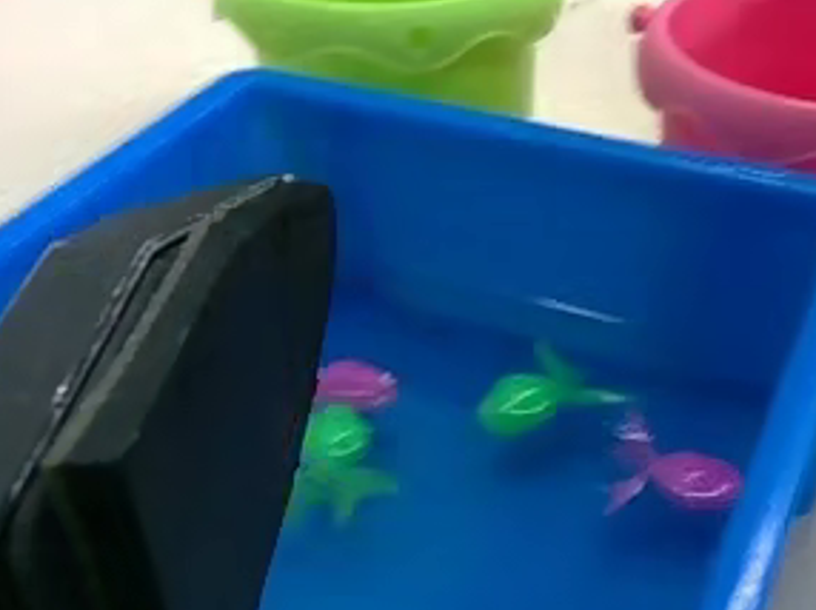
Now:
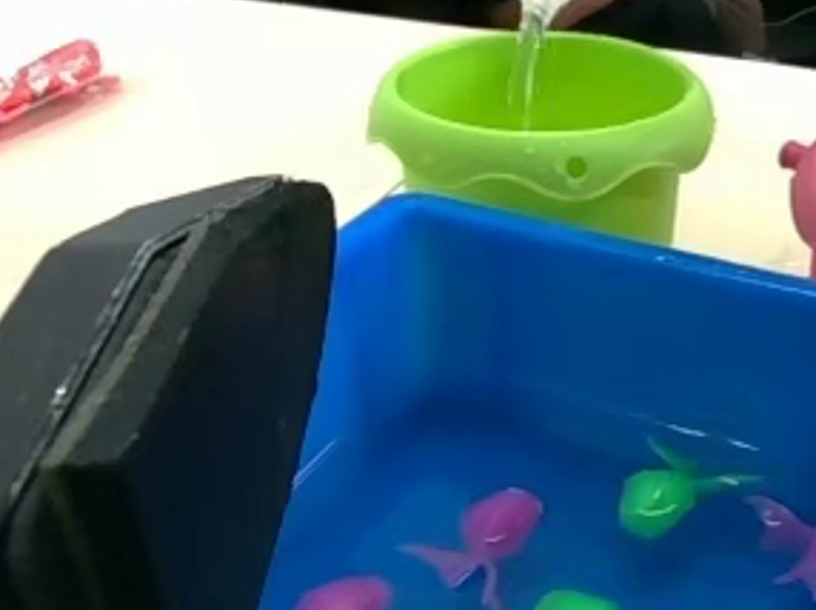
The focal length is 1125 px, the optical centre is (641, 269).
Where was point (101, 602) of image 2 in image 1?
on the gripper
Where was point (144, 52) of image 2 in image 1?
out of view
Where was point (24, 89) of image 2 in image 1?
out of view
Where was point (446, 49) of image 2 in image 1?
out of view
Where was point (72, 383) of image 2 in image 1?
on the gripper
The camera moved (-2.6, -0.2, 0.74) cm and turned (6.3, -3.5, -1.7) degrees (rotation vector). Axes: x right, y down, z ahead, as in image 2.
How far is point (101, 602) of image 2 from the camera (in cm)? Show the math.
In image 1: it moves with the camera, so can't triangulate
Depth by eye ≈ 6.1 cm
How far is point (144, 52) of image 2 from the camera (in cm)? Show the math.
In image 1: out of view, so can't triangulate
Depth by eye ≈ 70.4 cm
